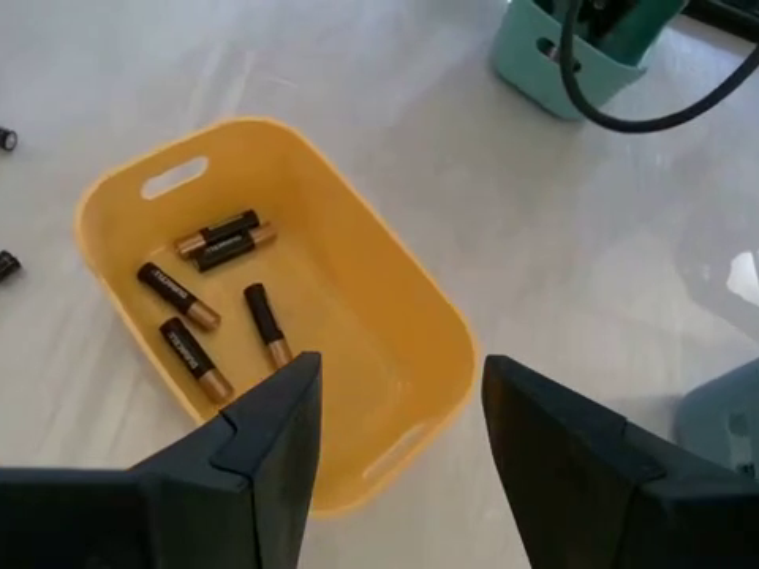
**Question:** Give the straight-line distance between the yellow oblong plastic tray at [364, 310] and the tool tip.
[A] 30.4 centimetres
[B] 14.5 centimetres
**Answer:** B

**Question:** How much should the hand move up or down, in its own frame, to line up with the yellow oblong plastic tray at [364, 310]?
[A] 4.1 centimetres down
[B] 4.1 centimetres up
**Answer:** A

